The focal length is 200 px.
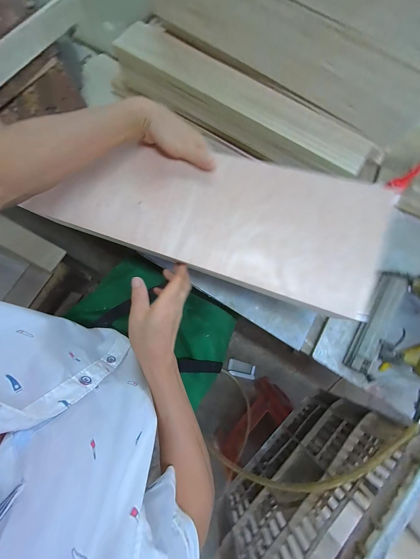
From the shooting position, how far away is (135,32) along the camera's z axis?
17.66 inches

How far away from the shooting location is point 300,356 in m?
1.008

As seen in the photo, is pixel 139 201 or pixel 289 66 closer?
pixel 139 201

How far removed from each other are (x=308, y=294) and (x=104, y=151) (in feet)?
1.098

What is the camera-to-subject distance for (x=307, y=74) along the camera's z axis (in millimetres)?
382

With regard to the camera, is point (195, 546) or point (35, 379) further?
point (195, 546)

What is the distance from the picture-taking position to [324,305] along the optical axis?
0.796 ft

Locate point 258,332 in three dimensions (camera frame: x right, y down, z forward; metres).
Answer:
(0.248, 0.270, 1.048)

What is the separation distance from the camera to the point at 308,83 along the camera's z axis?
39.1 cm

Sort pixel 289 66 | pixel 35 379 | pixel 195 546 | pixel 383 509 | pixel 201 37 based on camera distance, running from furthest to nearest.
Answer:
1. pixel 201 37
2. pixel 289 66
3. pixel 383 509
4. pixel 195 546
5. pixel 35 379

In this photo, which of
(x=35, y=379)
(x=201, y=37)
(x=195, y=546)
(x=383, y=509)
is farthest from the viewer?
(x=201, y=37)

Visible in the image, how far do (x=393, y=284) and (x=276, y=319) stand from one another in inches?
9.15

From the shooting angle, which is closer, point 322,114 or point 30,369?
point 30,369

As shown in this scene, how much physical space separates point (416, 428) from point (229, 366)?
0.730 meters

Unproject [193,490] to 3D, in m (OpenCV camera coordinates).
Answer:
(-0.021, 0.268, 0.260)

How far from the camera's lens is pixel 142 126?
278 mm

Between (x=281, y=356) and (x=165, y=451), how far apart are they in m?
0.860

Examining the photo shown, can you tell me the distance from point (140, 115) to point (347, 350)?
0.513 meters

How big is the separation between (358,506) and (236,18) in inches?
32.28

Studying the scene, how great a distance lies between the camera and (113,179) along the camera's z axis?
1.069 ft

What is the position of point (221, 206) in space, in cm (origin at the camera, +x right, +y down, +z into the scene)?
(1.5, -10.0, 28.1)

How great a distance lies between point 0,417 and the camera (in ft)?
0.478

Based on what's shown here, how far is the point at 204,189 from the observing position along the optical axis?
0.289 meters
